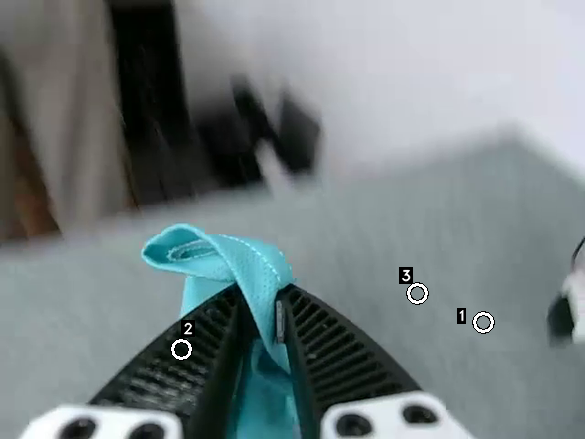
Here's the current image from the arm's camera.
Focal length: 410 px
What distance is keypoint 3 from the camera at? Around 45.7 centimeters
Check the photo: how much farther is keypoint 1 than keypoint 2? Around 33.3 centimeters
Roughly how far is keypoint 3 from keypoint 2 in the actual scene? Around 40.4 centimeters
